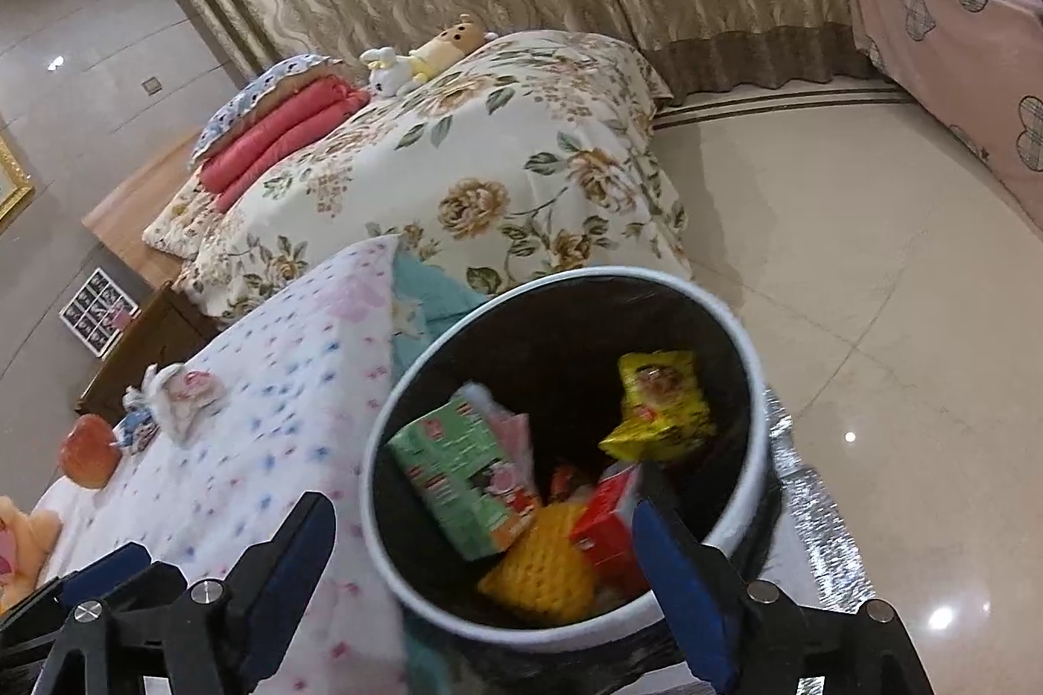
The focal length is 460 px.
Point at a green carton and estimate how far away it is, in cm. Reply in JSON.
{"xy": [462, 483], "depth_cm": 23.9}
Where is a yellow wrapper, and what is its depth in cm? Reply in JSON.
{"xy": [663, 405], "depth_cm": 23.4}
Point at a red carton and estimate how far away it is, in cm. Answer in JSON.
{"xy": [608, 520], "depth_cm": 20.3}
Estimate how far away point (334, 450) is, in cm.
24.2
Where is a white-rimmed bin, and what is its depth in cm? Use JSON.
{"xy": [753, 370], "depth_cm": 16.3}
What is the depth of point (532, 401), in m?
0.31
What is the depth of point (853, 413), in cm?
52.2
